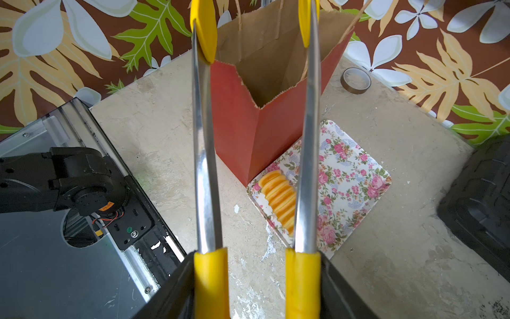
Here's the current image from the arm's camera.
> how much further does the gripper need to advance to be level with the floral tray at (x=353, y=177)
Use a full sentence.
The fingertips would come level with the floral tray at (x=353, y=177) after a forward move of 30.9 centimeters.
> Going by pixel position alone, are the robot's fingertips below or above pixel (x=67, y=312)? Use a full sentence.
In the image, the robot's fingertips are above pixel (x=67, y=312).
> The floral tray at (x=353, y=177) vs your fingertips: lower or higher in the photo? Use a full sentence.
In the photo, the floral tray at (x=353, y=177) appears higher than the fingertips.
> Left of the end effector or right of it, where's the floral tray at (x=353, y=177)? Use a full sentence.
The floral tray at (x=353, y=177) lies to the gripper's right.
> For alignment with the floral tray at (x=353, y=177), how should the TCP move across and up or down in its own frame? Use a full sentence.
Aligning the claw with the floral tray at (x=353, y=177) in the gripper's own frame takes 23.8 centimeters right and 14.2 centimeters down.
